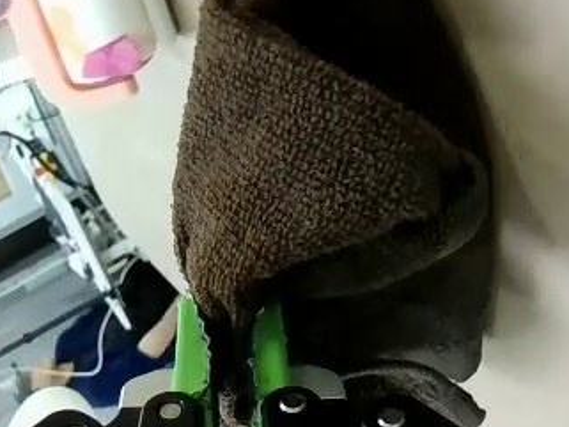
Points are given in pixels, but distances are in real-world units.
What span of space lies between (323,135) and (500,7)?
0.201 ft

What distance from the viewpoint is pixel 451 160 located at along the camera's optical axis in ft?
0.402

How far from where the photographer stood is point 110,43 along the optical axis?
275mm

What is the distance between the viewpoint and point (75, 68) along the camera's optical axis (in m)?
0.283

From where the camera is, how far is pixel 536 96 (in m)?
0.144

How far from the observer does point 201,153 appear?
0.127 m

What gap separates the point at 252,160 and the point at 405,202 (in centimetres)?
2.9

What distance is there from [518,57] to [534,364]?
0.107 m

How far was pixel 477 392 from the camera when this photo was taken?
0.240 m

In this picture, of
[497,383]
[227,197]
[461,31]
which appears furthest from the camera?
[497,383]

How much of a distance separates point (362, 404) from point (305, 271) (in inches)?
1.31

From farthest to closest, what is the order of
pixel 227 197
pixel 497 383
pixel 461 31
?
pixel 497 383 > pixel 461 31 > pixel 227 197

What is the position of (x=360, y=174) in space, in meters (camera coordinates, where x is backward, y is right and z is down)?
(-0.112, 0.013, -0.007)

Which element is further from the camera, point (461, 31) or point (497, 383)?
point (497, 383)

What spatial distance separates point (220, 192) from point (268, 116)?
18 millimetres

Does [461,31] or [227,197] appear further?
[461,31]

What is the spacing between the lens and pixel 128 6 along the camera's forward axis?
0.900 feet

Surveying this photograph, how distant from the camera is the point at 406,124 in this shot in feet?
0.372

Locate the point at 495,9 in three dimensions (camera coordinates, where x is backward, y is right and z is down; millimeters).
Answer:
(-140, 50, -46)

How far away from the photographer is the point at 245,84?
0.116 metres

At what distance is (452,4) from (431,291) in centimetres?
7.1

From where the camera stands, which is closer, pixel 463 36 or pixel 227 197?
pixel 227 197

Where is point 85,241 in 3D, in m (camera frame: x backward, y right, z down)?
(-2.298, -0.727, 0.113)
